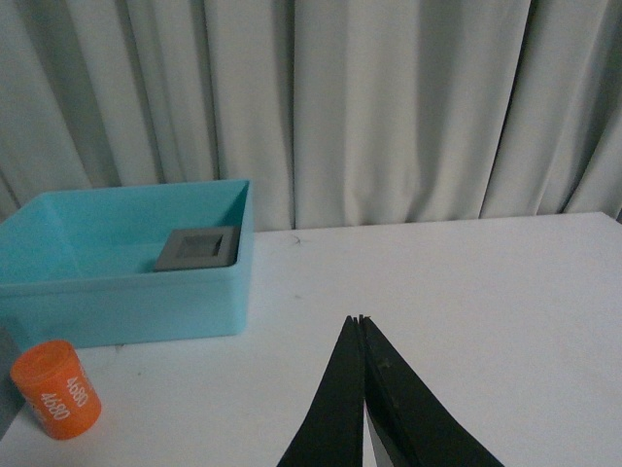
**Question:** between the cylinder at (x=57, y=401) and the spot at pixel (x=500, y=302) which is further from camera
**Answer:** spot at pixel (x=500, y=302)

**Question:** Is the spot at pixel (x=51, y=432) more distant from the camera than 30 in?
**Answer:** no

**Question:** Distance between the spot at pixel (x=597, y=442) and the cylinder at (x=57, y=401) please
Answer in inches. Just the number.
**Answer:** 19

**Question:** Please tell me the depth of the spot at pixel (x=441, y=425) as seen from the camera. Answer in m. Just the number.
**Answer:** 0.06

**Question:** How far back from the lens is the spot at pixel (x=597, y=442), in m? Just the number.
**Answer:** 0.34

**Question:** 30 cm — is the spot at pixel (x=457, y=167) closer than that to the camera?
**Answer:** no

